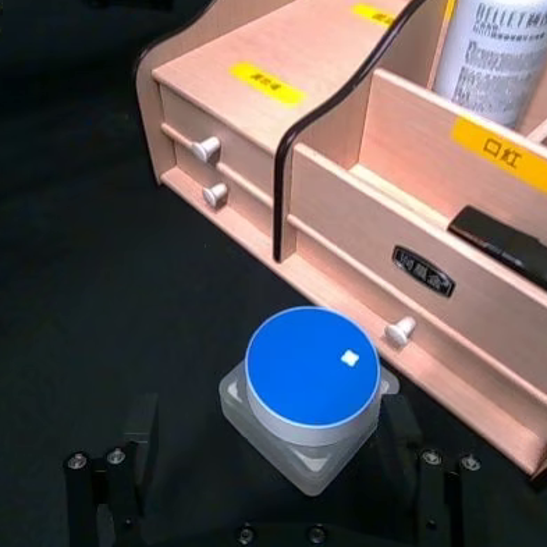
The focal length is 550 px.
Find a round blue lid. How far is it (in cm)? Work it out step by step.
Position in the image: (311, 362)
Endpoints: (245, 366), (379, 366)
Size in pixels = 379 - 245 = 134 px
Physical size ≈ 5.3 cm
Depth = focal length × physical size / size in pixels = 550 × 5.3 / 134 = 21.8 cm
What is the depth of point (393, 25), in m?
0.269
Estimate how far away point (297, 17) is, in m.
0.351
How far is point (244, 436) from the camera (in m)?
0.249
